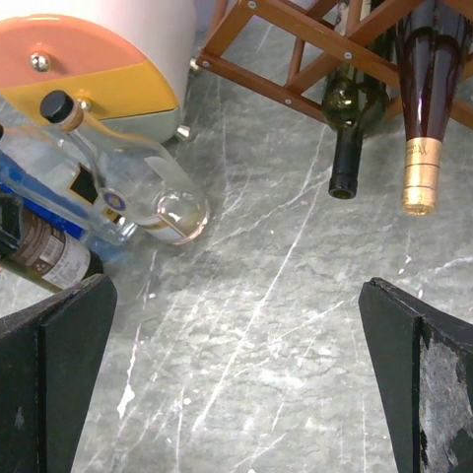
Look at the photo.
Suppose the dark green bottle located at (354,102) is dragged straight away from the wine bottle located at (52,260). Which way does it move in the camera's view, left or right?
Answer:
right
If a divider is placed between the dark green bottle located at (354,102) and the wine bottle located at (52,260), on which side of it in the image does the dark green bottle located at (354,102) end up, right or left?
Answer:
right
